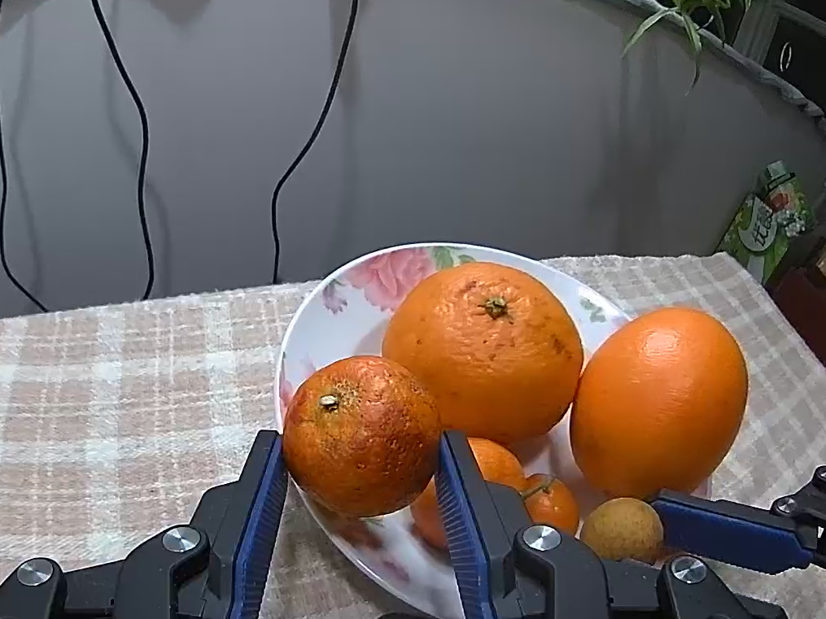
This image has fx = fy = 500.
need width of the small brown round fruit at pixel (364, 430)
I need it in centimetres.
3.5 centimeters.
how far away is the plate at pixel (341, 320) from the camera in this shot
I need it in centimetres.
19.6 centimeters.
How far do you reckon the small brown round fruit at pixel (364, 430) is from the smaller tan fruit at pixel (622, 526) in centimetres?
7.7 centimeters.
